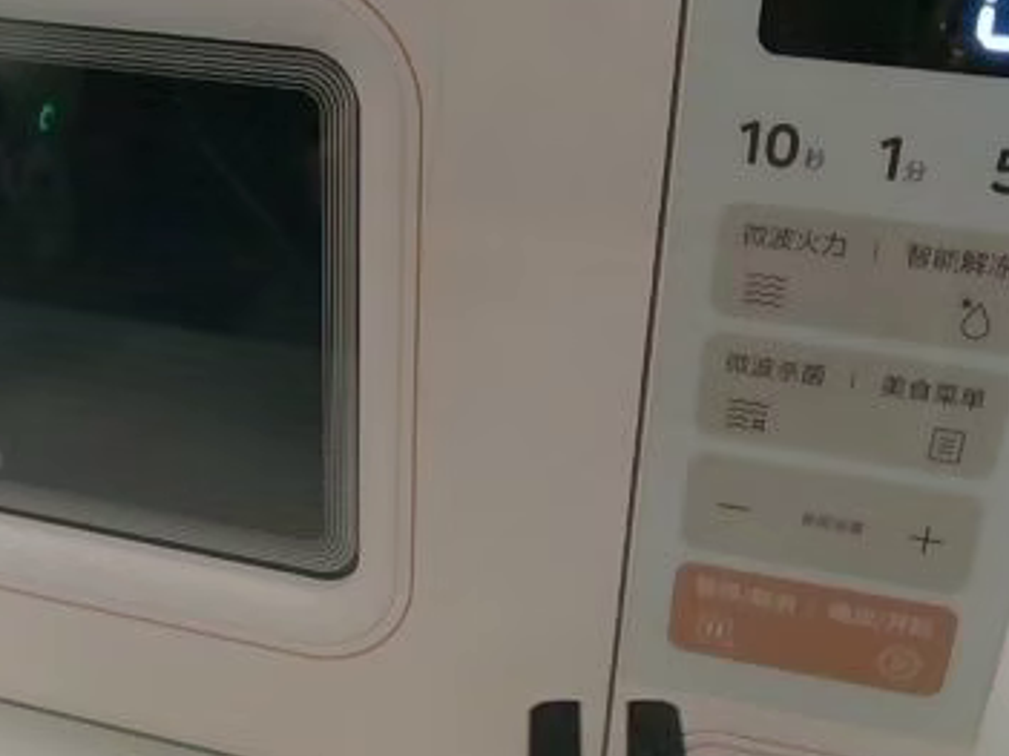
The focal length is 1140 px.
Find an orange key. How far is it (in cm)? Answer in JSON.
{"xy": [814, 628], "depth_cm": 24.0}
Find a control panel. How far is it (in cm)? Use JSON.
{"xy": [895, 372], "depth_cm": 21.5}
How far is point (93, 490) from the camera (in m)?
0.281
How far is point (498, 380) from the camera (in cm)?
23.8
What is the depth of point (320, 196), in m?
0.235
